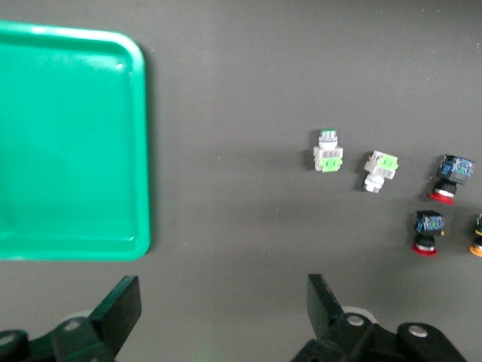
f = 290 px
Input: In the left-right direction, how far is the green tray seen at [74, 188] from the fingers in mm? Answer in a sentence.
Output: The side offset from the fingertips to the green tray seen at [74, 188] works out to 252 millimetres to the left.
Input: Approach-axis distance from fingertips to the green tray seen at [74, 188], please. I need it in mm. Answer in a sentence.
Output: The forward offset of the green tray seen at [74, 188] from the gripper's fingertips along the gripper's pointing direction is 287 millimetres.
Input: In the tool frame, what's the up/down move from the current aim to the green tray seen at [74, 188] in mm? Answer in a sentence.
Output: To bring the jaws onto the green tray seen at [74, 188] vertically in the wrist view, the gripper should travel 30 millimetres up.
